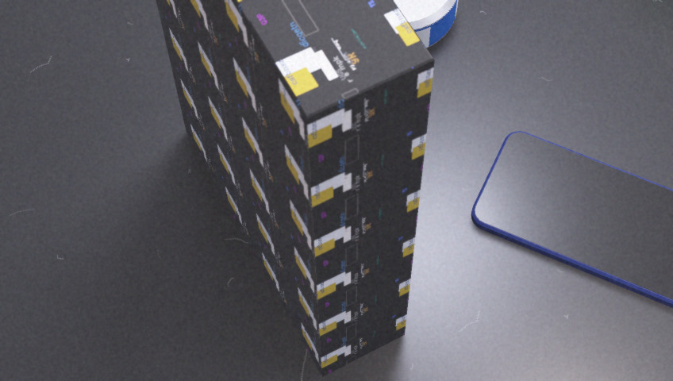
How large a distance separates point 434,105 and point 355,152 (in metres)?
0.317

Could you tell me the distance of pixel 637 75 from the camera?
83.0cm

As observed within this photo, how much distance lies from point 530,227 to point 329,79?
324mm

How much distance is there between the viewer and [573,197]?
777mm

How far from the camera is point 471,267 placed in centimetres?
76.3

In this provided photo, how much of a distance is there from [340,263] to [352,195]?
0.216 ft

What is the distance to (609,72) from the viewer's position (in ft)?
2.727

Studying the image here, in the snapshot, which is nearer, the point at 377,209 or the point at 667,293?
the point at 377,209

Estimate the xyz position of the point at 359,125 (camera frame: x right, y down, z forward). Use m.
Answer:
(0.009, -0.026, 0.494)

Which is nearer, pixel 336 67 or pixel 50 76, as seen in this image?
pixel 336 67

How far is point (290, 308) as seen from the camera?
0.728 m

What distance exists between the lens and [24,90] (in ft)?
2.719

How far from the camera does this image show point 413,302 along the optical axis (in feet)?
2.469

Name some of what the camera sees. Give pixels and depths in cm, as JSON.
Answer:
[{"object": "box", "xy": [313, 152], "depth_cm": 49.3}]

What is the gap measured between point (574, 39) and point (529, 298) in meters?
0.200

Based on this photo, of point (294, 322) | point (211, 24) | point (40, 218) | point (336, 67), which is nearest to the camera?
point (336, 67)

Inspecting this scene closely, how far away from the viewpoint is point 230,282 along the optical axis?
0.760 metres

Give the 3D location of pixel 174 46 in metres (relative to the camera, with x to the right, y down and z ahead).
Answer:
(-0.093, -0.083, 0.698)
